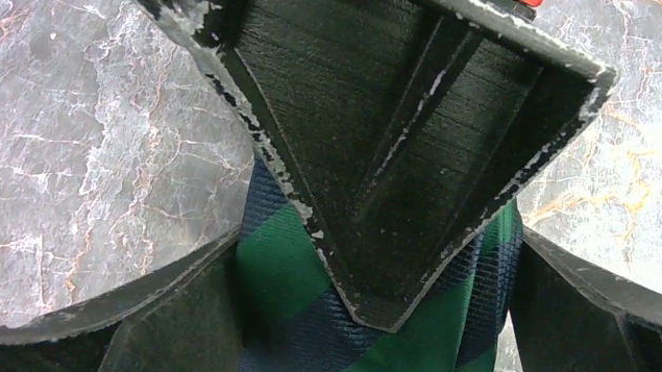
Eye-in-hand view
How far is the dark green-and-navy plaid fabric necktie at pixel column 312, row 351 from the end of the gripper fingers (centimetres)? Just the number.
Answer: 4.5
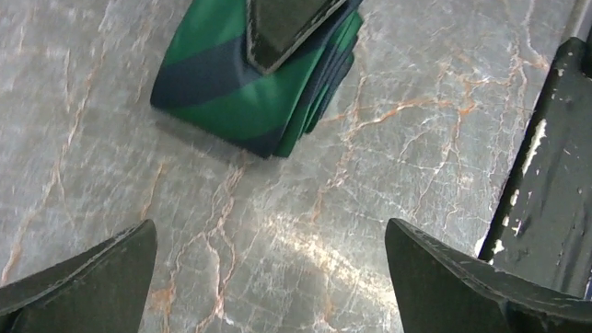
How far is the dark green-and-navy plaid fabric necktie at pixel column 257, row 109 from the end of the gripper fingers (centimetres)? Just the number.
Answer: 5.5
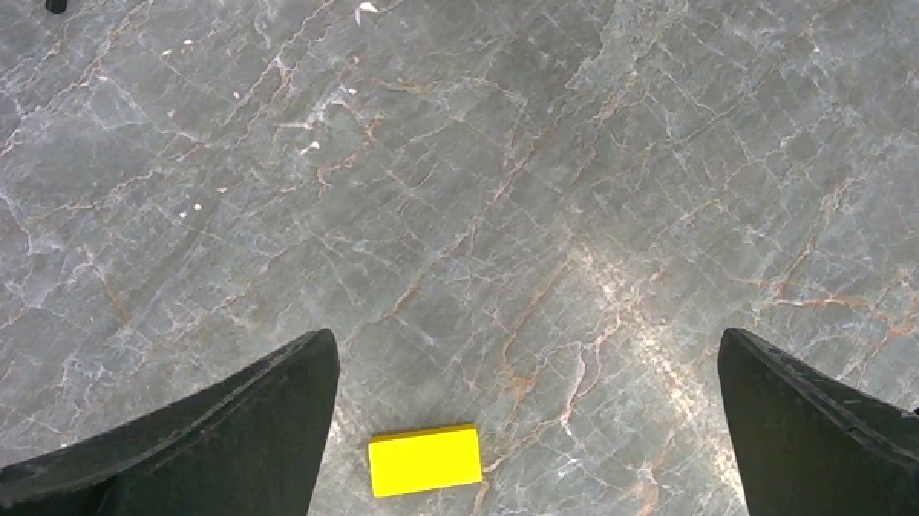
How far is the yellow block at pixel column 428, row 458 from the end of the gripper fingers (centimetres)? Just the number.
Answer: 17.9
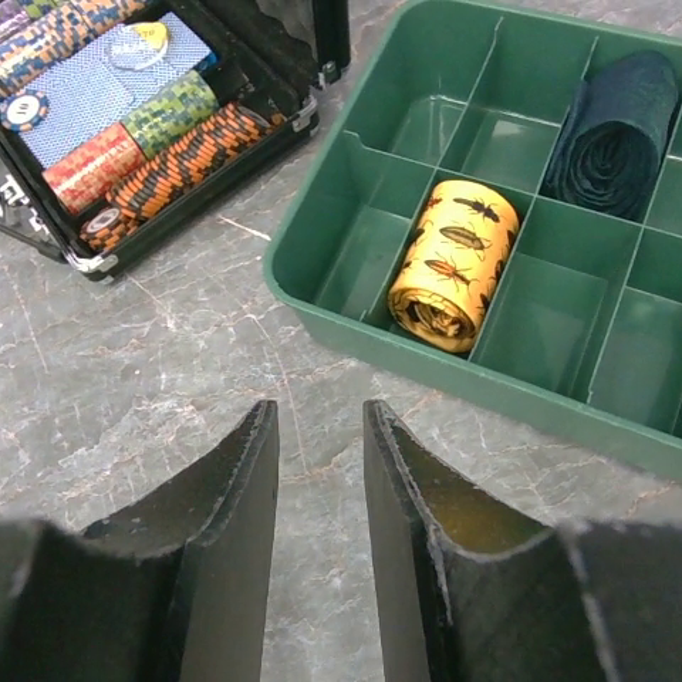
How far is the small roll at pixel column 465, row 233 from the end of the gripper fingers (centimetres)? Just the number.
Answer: 20.8
